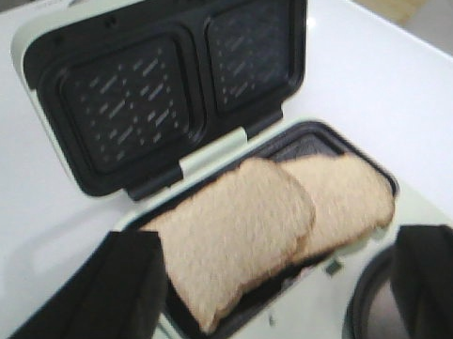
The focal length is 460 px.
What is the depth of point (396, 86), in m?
0.644
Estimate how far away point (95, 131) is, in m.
0.359
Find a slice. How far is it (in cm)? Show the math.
Location: (236, 233)
Edges: (172, 282), (307, 196)
Size in the image = √((307 - 172)² + (282 - 196)²) = 160 px
Actual size ≈ 12.9 cm
Depth = focal length × actual size / size in the image = 460 × 12.9 / 160 = 37.1 cm
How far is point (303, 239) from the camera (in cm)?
37.7
